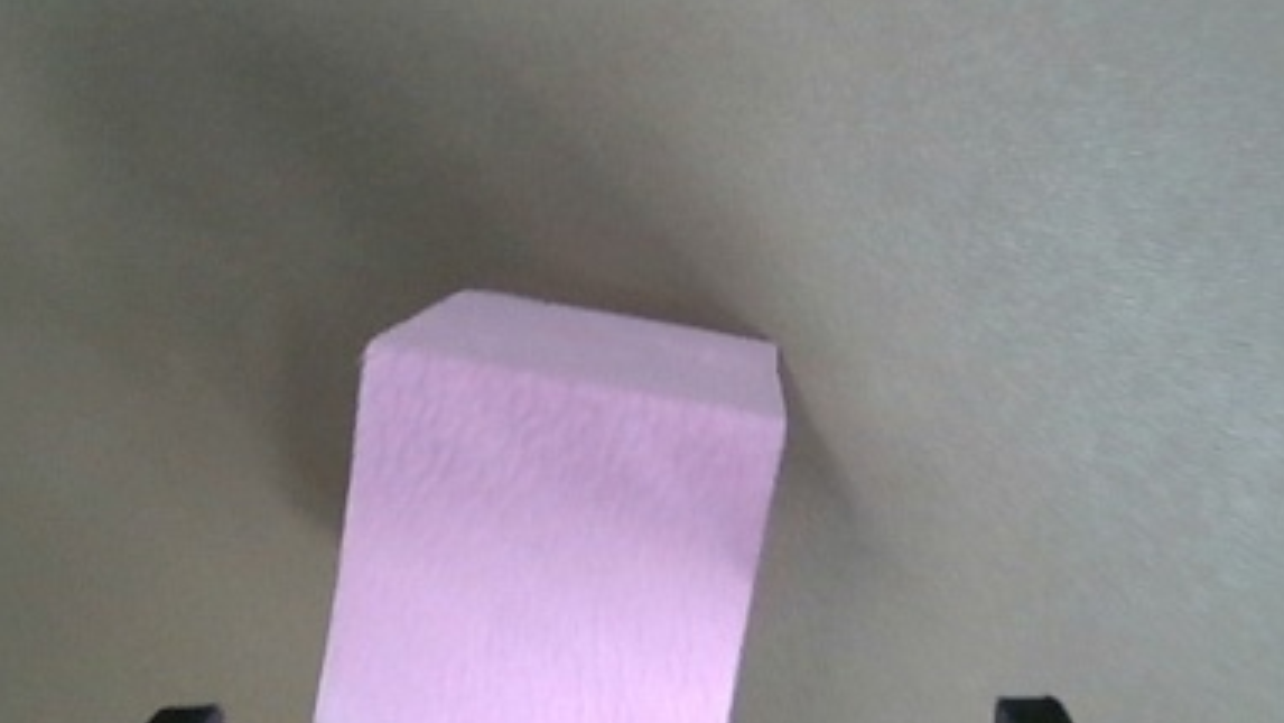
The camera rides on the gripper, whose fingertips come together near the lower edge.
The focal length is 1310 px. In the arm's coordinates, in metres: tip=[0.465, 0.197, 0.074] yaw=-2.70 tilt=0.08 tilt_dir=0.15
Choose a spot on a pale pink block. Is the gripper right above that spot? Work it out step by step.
Pale pink block: at (563, 475)
Spot straight below the gripper: (631, 657)
Gap right in the picture ~ -0.009 m
Gap up in the picture ~ 0.025 m
Picture right, in the arm's axes = (cos(yaw), sin(yaw)) = (cos(-2.70), sin(-2.70)) = (-0.904, -0.427)
Picture up, in the arm's axes = (-sin(yaw), cos(yaw)) = (0.427, -0.904)
Move = gap right * picture right + gap up * picture up = -0.009 * (-0.904, -0.427) + 0.025 * (0.427, -0.904) = (0.019, -0.019) m
Goal = tip + move = (0.465, 0.197) + (0.019, -0.019) = (0.484, 0.178) m
Length of the move = sqrt(0.019**2 + (-0.019)**2) = 0.027 m
Lined up (within 0.02 m)? 0.027 >= 0.02, so no
